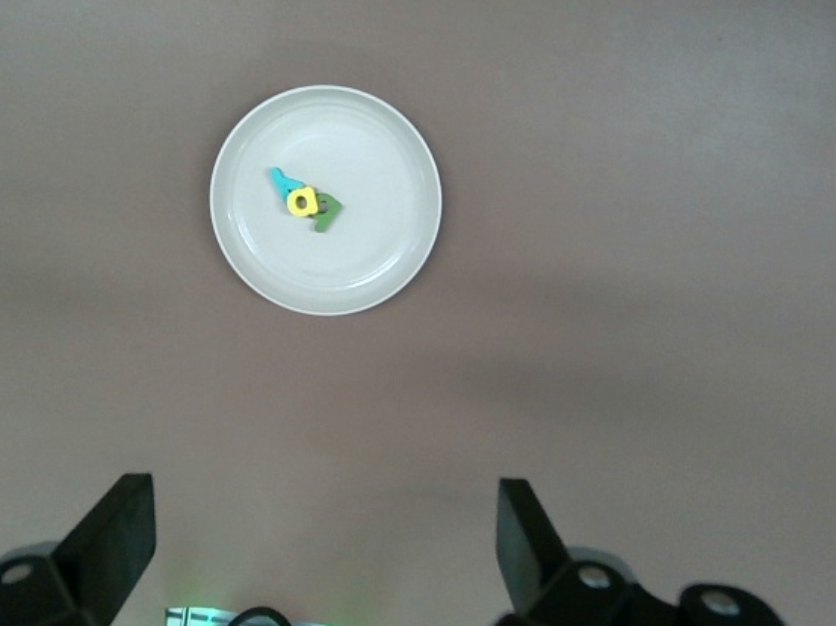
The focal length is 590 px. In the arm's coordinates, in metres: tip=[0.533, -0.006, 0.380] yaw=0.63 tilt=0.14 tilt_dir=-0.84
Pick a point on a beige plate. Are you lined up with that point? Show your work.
Beige plate: at (381, 253)
Going straight down, the gripper lands at: (347, 239)
Offset right in the picture ≈ 0.031 m
Offset up in the picture ≈ -0.014 m
Picture right, in the arm's axes = (cos(yaw), sin(yaw)) = (cos(0.63), sin(0.63)) = (0.808, 0.589)
Picture up, in the arm's axes = (-sin(yaw), cos(yaw)) = (-0.589, 0.808)
Move = offset right × picture right + offset up × picture up = 0.031 × (0.808, 0.589) + (-0.014) × (-0.589, 0.808) = (0.033, 0.007) m
Target = tip + move = (0.533, -0.006) + (0.033, 0.007) = (0.566, 0.001) m
Length of the move = √(0.033² + 0.007²) = 0.034 m
Lined up (within 0.02 m)? 0.034 ≥ 0.02, so no
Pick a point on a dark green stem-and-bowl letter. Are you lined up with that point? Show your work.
Dark green stem-and-bowl letter: at (325, 216)
Going straight down, the gripper lands at: (347, 239)
Offset right in the picture ≈ -0.019 m
Offset up in the picture ≈ 0.021 m
Picture right, in the arm's axes = (cos(yaw), sin(yaw)) = (cos(0.63), sin(0.63)) = (0.808, 0.589)
Picture up, in the arm's axes = (-sin(yaw), cos(yaw)) = (-0.589, 0.808)
Move = offset right × picture right + offset up × picture up = -0.019 × (0.808, 0.589) + 0.021 × (-0.589, 0.808) = (-0.028, 0.006) m
Target = tip + move = (0.533, -0.006) + (-0.028, 0.006) = (0.505, 0.000) m
Length of the move = √((-0.028)² + 0.006²) = 0.029 m
Lined up (within 0.02 m)? 0.029 ≥ 0.02, so no
